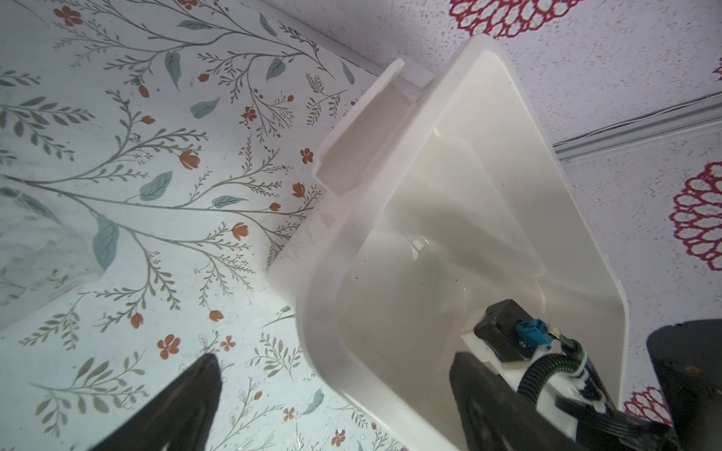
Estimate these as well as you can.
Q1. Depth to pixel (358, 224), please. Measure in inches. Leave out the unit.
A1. 4

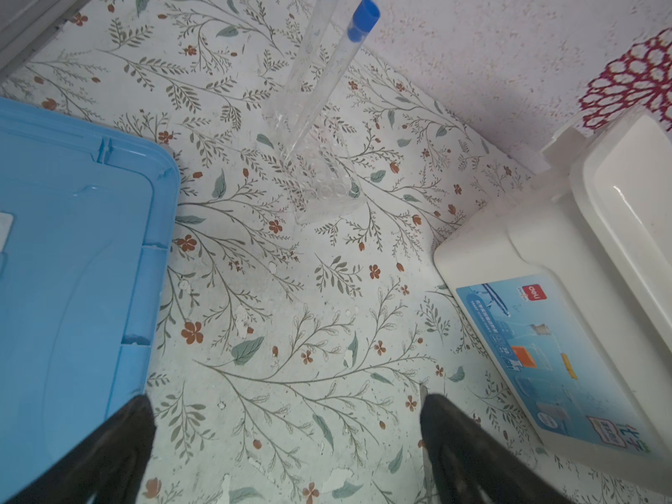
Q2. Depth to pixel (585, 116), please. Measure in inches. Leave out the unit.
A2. 21

